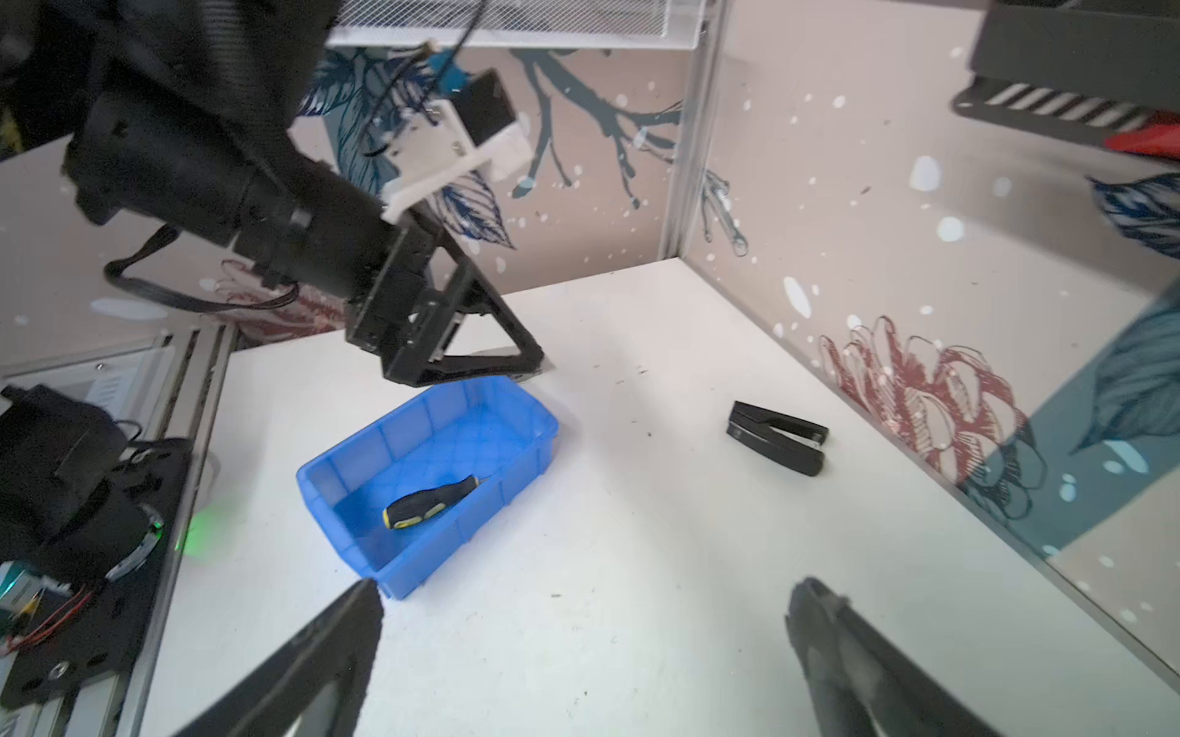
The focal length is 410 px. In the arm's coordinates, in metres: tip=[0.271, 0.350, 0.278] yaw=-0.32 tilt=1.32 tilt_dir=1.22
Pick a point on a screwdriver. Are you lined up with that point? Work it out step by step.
Screwdriver: pixel (420, 505)
Where the gripper would land if lowered straight down: below the picture
Error right in the picture ~ -0.127 m
Error up in the picture ~ 0.167 m
Picture right, in the arm's axes = (cos(yaw), sin(yaw)) = (cos(-0.32), sin(-0.32)) = (0.949, -0.315)
Picture up, in the arm's axes = (-sin(yaw), cos(yaw)) = (0.315, 0.949)
Move = error right * picture right + error up * picture up = -0.127 * (0.949, -0.315) + 0.167 * (0.315, 0.949) = (-0.068, 0.198) m
New position = tip + move = (0.271, 0.350) + (-0.068, 0.198) = (0.203, 0.548) m
Distance to move = sqrt((-0.068)**2 + 0.198**2) = 0.209 m
Lined up (within 0.02 m)? 0.209 >= 0.02, so no
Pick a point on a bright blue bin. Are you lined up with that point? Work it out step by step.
Bright blue bin: pixel (473, 428)
Where the gripper would land if lowered straight down: below the picture
Error right in the picture ~ -0.101 m
Error up in the picture ~ 0.269 m
Picture right, in the arm's axes = (cos(yaw), sin(yaw)) = (cos(-0.32), sin(-0.32)) = (0.949, -0.315)
Picture up, in the arm's axes = (-sin(yaw), cos(yaw)) = (0.315, 0.949)
Move = error right * picture right + error up * picture up = -0.101 * (0.949, -0.315) + 0.269 * (0.315, 0.949) = (-0.011, 0.287) m
New position = tip + move = (0.271, 0.350) + (-0.011, 0.287) = (0.260, 0.637) m
Distance to move = sqrt((-0.011)**2 + 0.287**2) = 0.287 m
Lined up (within 0.02 m)? 0.287 >= 0.02, so no
